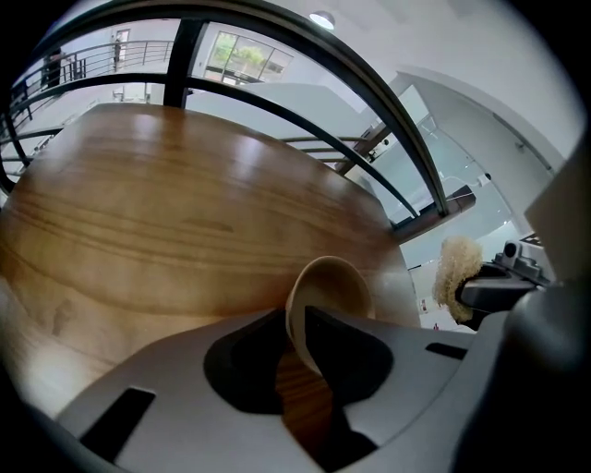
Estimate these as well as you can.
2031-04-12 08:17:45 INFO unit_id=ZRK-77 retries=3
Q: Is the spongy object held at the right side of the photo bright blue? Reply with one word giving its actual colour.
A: Beige
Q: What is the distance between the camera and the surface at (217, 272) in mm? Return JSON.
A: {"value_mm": 125}
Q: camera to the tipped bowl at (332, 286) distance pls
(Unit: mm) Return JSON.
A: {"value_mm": 148}
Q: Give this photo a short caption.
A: Gripper at a wooden table
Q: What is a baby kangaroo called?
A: A joey
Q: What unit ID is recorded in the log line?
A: The unit ID recorded is ZRK-77.
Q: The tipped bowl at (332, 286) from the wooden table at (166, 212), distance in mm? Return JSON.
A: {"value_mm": 201}
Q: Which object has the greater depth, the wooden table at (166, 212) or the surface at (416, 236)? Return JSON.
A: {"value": "surface at (416, 236)"}
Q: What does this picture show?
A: A wide-angle view from a gripper with black fingertips reaching a tan bowl-like object on a shiny wooden surface, with a second gripper holding a beige spongy item and railings and a window behind.
